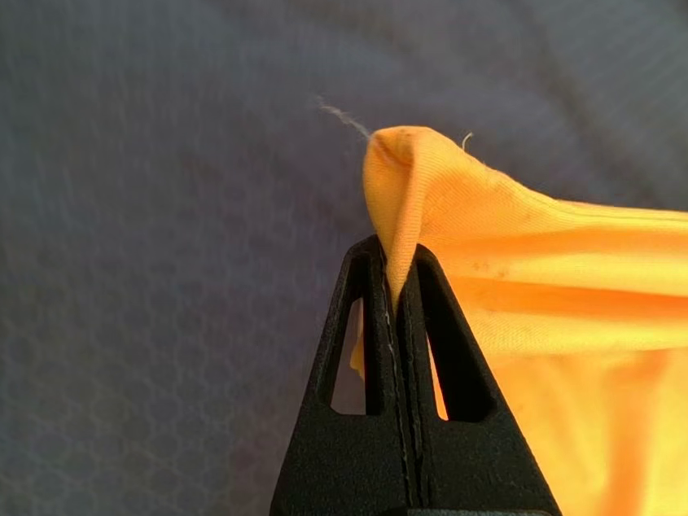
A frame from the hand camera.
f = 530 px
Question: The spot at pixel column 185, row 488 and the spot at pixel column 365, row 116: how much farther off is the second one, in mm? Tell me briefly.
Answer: Estimated 29 mm.

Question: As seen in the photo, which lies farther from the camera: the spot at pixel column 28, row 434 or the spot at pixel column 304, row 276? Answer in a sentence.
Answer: It's the spot at pixel column 304, row 276.

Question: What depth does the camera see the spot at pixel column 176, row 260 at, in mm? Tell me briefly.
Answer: Approximately 140 mm.

